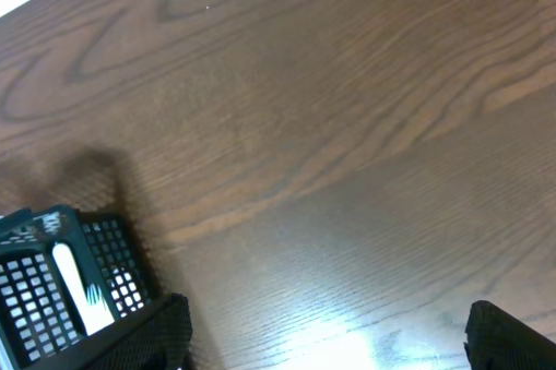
The distance separating the black basket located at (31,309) from the fingertips is 44.8cm.
